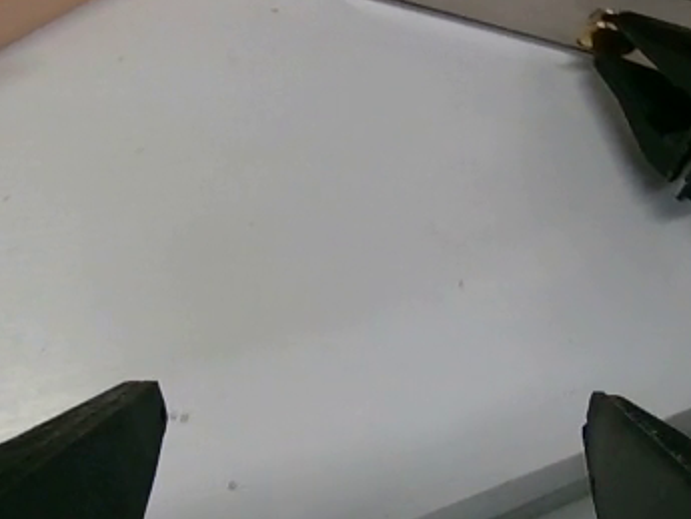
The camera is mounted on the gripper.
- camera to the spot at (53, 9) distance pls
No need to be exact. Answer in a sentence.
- Along the camera's viewing axis, the spot at (53, 9) is 39 centimetres out.
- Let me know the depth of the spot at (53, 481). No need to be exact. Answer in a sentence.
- The distance between the lens and the spot at (53, 481) is 11 centimetres.
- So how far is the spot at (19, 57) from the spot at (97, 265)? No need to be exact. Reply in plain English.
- Straight-line distance, the spot at (19, 57) to the spot at (97, 265): 11 centimetres.
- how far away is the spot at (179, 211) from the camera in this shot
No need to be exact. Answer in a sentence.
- Measured from the camera, the spot at (179, 211) is 39 centimetres away.
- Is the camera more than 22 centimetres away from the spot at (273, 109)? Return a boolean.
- true
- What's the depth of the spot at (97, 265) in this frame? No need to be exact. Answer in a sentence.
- From where the picture was taken, the spot at (97, 265) is about 37 centimetres away.
